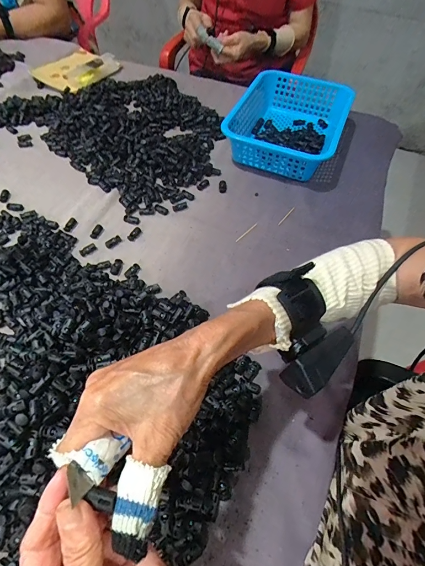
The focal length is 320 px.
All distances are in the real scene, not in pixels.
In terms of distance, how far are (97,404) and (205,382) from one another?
0.218 feet

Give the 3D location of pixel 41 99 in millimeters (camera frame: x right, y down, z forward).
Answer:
(-420, -452, 794)

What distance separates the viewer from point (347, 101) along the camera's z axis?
2.353 feet

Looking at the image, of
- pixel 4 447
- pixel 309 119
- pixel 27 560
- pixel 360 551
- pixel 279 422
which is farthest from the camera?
pixel 309 119

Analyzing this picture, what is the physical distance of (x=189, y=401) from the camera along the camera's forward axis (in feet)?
0.653

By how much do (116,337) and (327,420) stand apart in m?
0.287

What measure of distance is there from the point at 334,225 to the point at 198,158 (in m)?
0.309

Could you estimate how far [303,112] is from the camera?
0.786m

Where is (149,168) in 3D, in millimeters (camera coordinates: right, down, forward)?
(-126, -231, 651)

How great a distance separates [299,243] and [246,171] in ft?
0.681

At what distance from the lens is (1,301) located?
478 millimetres

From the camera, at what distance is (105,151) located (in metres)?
0.671

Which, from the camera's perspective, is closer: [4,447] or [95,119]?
[4,447]

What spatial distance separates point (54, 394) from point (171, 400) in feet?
0.749

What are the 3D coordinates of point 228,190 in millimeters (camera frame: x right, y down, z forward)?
(32, -184, 637)

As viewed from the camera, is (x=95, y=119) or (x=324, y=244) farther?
(x=95, y=119)

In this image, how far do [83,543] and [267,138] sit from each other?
2.457ft

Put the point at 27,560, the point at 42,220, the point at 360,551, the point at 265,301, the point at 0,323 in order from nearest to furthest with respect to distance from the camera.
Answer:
the point at 27,560
the point at 265,301
the point at 360,551
the point at 0,323
the point at 42,220

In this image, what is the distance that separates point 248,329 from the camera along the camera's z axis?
0.234 meters

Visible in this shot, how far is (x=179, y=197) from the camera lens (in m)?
0.620

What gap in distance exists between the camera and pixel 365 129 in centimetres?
80.1

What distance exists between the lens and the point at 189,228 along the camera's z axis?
58.2 centimetres

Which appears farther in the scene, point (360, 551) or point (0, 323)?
point (0, 323)
